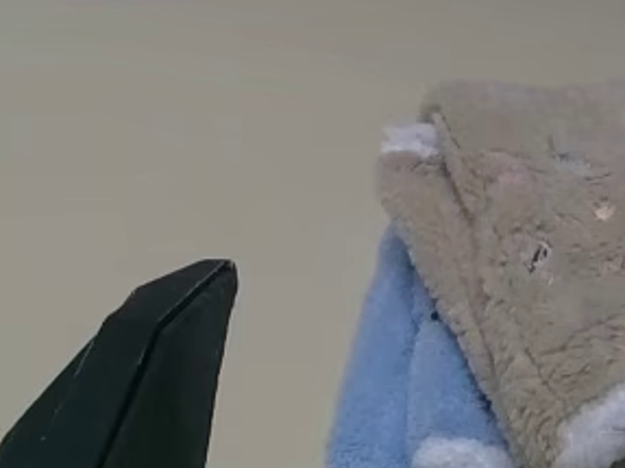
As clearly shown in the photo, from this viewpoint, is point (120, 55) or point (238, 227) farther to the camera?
point (120, 55)

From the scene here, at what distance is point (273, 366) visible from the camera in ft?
0.79

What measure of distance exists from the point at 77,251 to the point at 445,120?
13.3 cm

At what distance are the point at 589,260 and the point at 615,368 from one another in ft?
0.09

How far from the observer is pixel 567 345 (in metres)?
0.14

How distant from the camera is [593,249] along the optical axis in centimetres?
16.1

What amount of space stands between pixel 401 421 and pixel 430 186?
6.6cm

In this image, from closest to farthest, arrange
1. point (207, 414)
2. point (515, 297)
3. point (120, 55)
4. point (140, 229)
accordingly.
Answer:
1. point (207, 414)
2. point (515, 297)
3. point (140, 229)
4. point (120, 55)

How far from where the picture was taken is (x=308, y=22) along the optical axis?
1.833 feet

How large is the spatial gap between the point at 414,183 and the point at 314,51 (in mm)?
291

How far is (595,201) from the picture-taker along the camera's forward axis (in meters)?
0.17

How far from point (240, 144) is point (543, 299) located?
23.8cm

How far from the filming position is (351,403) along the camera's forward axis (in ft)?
0.62

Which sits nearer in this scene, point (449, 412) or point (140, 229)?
point (449, 412)

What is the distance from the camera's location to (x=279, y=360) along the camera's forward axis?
243 mm

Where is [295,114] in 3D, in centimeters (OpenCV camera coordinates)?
(-0.8, -5.7, 41.1)

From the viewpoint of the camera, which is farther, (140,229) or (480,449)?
(140,229)

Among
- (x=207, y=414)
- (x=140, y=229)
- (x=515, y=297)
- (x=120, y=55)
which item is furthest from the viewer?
(x=120, y=55)

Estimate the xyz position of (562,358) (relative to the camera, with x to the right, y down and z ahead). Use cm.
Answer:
(4.2, 2.1, 14.2)

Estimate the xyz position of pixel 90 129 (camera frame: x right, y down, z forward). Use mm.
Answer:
(-95, -45, 376)

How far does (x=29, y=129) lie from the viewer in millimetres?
371

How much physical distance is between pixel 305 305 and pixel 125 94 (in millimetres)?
196

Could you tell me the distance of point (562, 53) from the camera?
54.6 centimetres
